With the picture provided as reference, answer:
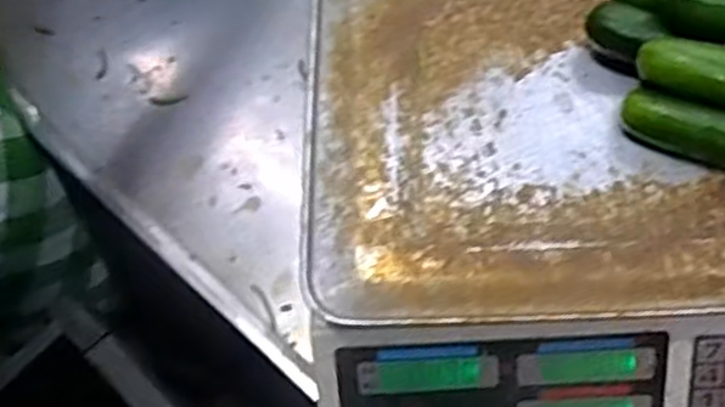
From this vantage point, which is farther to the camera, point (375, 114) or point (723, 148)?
point (375, 114)

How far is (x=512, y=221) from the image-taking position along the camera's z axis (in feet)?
1.437

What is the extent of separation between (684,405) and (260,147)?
0.326 meters

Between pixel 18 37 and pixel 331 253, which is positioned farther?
pixel 18 37

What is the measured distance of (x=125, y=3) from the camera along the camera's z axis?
2.139ft

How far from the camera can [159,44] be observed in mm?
635

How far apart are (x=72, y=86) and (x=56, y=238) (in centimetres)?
13.0

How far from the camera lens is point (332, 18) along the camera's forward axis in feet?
1.601

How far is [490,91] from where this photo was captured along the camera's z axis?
46.6 cm

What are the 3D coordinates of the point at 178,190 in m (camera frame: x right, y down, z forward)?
(-0.123, -0.011, 0.589)

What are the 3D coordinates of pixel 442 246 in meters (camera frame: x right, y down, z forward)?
(0.044, 0.022, 0.437)

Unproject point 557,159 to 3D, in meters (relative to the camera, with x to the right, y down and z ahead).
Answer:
(0.110, -0.024, 0.447)

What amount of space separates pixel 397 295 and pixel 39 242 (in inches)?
14.17

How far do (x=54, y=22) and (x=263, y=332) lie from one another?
0.298 metres

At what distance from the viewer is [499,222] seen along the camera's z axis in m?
0.438

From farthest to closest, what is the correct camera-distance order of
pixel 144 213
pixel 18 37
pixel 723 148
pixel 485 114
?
1. pixel 18 37
2. pixel 144 213
3. pixel 485 114
4. pixel 723 148

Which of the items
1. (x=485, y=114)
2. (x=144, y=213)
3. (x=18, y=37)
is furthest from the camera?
(x=18, y=37)

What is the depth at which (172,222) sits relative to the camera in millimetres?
580

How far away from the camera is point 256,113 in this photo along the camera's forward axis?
1.965ft

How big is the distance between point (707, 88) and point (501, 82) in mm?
117

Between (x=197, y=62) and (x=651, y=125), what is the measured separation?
346mm

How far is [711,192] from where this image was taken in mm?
433
